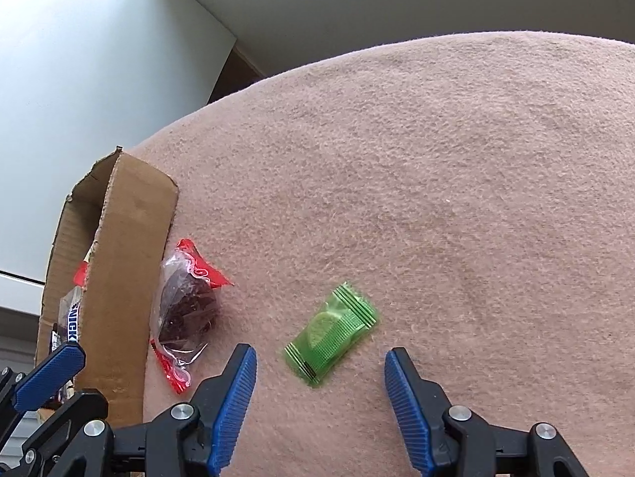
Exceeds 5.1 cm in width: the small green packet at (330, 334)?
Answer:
No.
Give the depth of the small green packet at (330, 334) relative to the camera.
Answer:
5.3 in.
